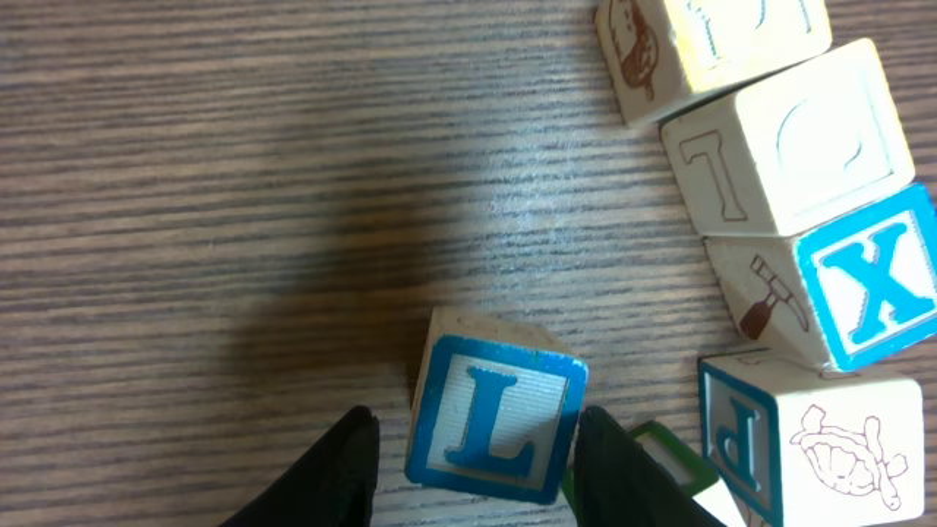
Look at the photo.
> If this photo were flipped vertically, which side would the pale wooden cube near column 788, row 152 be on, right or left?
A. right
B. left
A.
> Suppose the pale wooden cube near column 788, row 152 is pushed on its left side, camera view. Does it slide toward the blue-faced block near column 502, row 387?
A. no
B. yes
A.
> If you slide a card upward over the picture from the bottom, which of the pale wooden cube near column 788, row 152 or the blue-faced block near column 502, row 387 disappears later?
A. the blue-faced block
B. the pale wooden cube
B.
